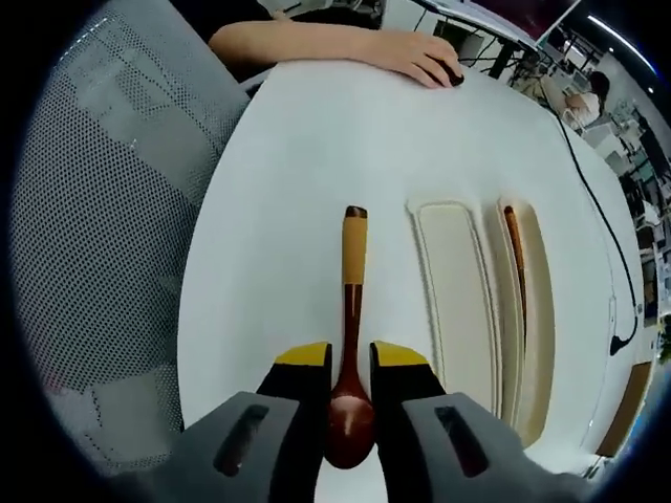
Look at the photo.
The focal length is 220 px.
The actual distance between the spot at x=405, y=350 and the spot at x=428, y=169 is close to 150 mm.
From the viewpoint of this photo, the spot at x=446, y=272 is 148 mm away.
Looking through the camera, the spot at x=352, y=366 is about 121 mm away.
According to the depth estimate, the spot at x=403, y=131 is 191 mm from the camera.
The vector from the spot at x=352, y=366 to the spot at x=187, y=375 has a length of 126 mm.
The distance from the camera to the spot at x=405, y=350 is 94 mm.
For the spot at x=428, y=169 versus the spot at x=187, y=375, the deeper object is the spot at x=428, y=169.
